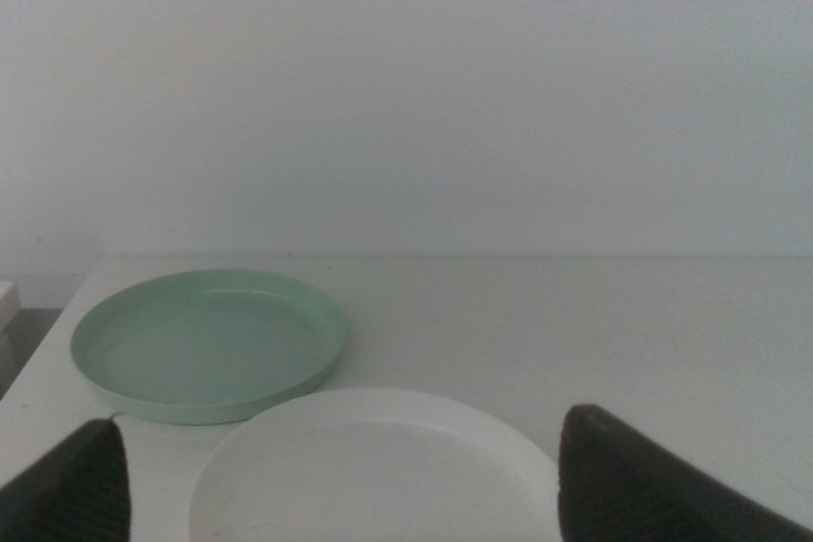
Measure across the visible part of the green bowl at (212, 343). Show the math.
Physical size ≈ 18.0 cm
Edge pixels: (71, 346), (342, 346)
Size in the image = 342 − 71 = 271 px
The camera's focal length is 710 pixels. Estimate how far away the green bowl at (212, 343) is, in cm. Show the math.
Distance = focal length × physical size ÷ size in the image = 710 × 18.0 ÷ 271 = 47.2 cm
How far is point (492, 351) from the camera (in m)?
0.490
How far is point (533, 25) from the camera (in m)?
0.567
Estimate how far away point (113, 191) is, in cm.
62.1
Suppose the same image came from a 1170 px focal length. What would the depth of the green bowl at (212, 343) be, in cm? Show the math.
Distance = focal length × physical size ÷ size in the image = 1170 × 18.0 ÷ 271 = 77.7 cm
